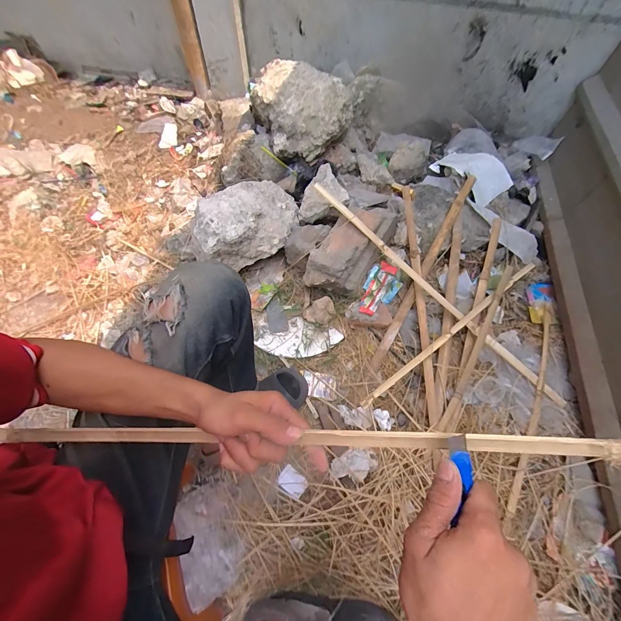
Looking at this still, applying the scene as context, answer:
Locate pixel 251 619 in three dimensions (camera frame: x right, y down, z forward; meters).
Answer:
(-0.112, 0.584, 0.561)

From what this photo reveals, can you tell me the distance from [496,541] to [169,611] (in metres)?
0.469

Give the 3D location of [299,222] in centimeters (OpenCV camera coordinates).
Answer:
(-3.6, -29.4, 99.5)

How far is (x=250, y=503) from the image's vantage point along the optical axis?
70.5 centimetres

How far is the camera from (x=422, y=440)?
0.284 m

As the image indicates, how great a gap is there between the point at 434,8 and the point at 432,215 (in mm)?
702

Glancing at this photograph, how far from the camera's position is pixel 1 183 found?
3.553 ft

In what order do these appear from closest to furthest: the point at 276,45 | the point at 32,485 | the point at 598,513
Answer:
the point at 32,485
the point at 598,513
the point at 276,45

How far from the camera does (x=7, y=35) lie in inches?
49.40

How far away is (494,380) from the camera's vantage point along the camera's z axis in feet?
2.564

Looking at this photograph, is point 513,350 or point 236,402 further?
point 513,350

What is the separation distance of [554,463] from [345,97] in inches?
47.95

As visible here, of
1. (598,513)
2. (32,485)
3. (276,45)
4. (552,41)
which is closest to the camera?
(32,485)

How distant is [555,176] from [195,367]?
1371 millimetres

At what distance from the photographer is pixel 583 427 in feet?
2.479

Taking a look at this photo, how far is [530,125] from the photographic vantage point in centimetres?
118.9

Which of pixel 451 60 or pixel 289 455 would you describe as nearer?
pixel 289 455

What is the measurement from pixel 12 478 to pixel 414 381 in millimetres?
803

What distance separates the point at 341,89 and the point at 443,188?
0.505 metres

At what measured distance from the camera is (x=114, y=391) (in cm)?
35.1

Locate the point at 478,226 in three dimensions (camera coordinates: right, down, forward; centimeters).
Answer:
(58.2, -28.9, 102.5)

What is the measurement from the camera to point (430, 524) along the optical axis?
8.88 inches

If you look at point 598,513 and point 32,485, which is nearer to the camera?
point 32,485
